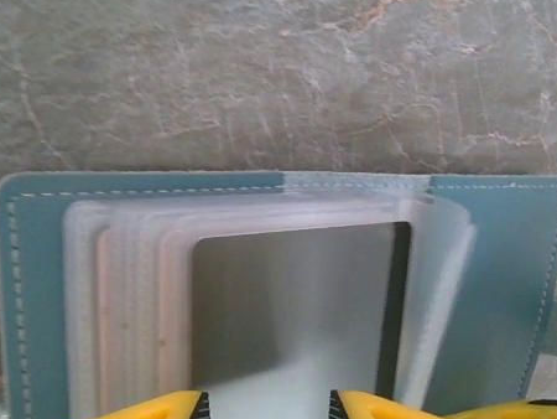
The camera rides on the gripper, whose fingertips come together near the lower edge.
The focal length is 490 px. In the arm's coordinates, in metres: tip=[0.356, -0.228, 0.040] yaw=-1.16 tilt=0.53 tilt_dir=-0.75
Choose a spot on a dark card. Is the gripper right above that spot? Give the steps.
Dark card: at (293, 294)
Spot straight below the gripper: (224, 363)
Error right in the picture ~ 0.019 m
Error up in the picture ~ 0.014 m
Picture right, in the arm's axes = (cos(yaw), sin(yaw)) = (cos(-1.16), sin(-1.16)) = (0.399, -0.917)
Picture up, in the arm's axes = (-sin(yaw), cos(yaw)) = (0.917, 0.399)
Move = error right * picture right + error up * picture up = 0.019 * (0.399, -0.917) + 0.014 * (0.917, 0.399) = (0.020, -0.012) m
New position = tip + move = (0.356, -0.228) + (0.020, -0.012) = (0.376, -0.240) m
Length of the move = sqrt(0.020**2 + (-0.012)**2) = 0.023 m
Lined up (within 0.02 m)? 0.023 >= 0.02, so no
